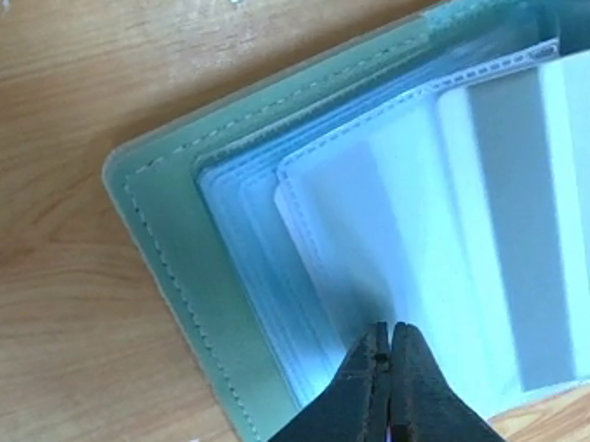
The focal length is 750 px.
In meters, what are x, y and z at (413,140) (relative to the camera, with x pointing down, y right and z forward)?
(-0.014, 0.021, 0.129)

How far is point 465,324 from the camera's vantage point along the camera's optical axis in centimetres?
15.2

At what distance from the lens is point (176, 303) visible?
0.448 feet

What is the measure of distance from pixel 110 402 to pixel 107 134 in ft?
0.170

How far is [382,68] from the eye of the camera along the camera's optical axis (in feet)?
0.421

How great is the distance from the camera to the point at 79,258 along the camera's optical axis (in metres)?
0.128

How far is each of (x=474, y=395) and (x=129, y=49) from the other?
10.2 centimetres

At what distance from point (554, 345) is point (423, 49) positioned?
7.2 centimetres

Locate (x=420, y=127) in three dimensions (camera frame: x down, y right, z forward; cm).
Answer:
(-1.6, 2.2, 12.8)

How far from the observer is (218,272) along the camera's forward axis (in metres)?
0.136

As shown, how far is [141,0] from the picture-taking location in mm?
114

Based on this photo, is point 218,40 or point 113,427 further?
point 113,427

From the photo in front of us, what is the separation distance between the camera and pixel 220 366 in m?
0.146

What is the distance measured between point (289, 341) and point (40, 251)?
48mm

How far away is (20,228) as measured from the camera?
12.2 cm

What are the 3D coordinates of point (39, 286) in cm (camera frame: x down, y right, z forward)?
(1.1, -4.1, 12.7)

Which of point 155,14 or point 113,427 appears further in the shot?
point 113,427

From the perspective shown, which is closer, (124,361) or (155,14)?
(155,14)

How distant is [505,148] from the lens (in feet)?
0.432

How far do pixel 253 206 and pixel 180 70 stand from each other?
2.5cm

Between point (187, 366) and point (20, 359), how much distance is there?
0.097 ft
